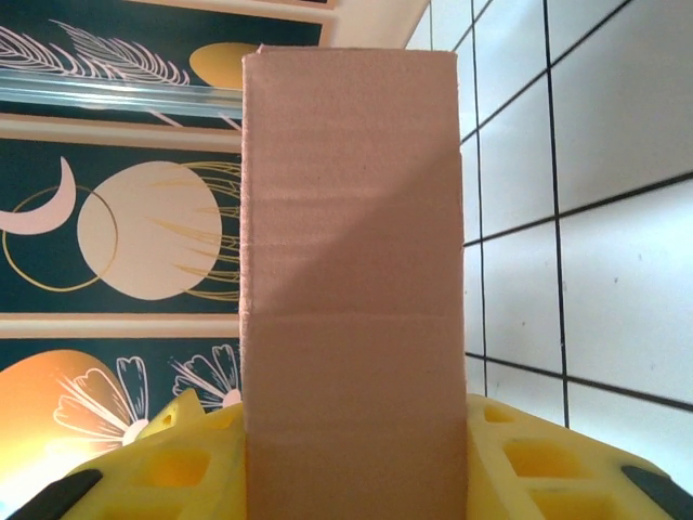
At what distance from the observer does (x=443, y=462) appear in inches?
3.02

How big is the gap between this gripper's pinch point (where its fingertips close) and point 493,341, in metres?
0.28

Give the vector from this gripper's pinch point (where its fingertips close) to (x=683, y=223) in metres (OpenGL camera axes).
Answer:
(0.147, 0.052, -0.094)

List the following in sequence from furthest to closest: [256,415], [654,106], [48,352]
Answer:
[48,352] → [654,106] → [256,415]

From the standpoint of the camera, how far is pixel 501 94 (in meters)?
0.34

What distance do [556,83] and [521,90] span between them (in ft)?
0.13

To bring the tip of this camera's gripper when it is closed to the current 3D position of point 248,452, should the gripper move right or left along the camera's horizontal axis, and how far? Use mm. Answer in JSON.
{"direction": "left", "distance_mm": 19}

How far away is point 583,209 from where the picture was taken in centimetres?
24.9

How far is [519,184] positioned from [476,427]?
0.28 m

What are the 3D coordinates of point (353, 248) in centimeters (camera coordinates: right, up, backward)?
(0.1, 0.3, -7.9)

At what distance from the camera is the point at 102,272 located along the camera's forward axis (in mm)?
762

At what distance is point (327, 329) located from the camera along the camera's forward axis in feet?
0.26

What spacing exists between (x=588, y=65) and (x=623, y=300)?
137 mm

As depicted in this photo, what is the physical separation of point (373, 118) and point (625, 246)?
0.646 ft

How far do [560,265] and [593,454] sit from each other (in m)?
0.23

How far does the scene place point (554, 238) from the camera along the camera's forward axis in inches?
10.77

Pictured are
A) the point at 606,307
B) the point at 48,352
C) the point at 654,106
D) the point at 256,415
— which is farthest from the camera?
the point at 48,352

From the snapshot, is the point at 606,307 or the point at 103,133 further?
the point at 103,133

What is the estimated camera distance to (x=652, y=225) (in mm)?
203

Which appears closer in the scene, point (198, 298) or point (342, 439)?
point (342, 439)

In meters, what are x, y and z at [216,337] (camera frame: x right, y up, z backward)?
(-0.240, -0.134, -0.787)

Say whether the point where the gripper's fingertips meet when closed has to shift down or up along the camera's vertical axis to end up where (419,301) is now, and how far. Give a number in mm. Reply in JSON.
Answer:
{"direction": "up", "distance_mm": 28}

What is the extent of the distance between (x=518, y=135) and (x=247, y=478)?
0.31 m

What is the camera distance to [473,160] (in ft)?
1.26

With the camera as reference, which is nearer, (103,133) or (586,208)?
(586,208)

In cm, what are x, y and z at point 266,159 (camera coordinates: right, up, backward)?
(-1.5, 1.9, -8.0)

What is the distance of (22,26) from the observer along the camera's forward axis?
2.020 feet
